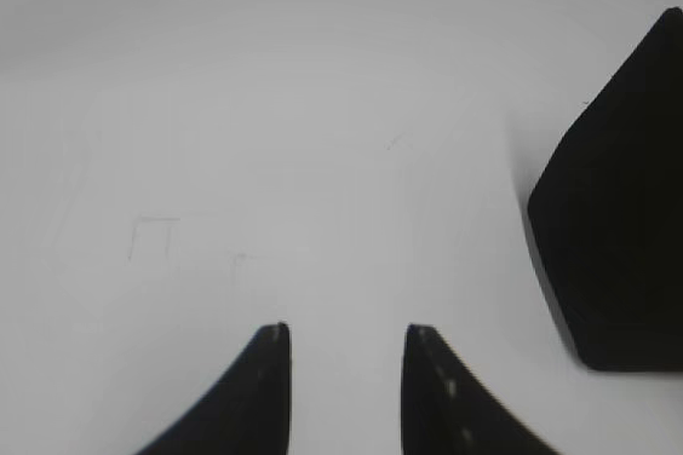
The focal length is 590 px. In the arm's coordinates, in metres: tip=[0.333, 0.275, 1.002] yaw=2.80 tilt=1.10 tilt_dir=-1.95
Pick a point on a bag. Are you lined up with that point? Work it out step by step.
Bag: pixel (633, 214)
Where the gripper would land if lowered straight down: below the image
Offset right in the image ≈ 0.156 m
Offset up in the image ≈ 0.150 m
Image right, in the arm's axes = (cos(yaw), sin(yaw)) = (cos(2.80), sin(2.80)) = (-0.942, 0.335)
Image up, in the arm's axes = (-sin(yaw), cos(yaw)) = (-0.335, -0.942)
Move = offset right × image right + offset up × image up = 0.156 × (-0.942, 0.335) + 0.150 × (-0.335, -0.942) = (-0.197, -0.089) m
Goal = tip + move = (0.333, 0.275) + (-0.197, -0.089) = (0.136, 0.186) m
Length of the move = √((-0.197)² + (-0.089)²) = 0.216 m
Lined up (within 0.02 m)? 0.216 ≥ 0.02, so no
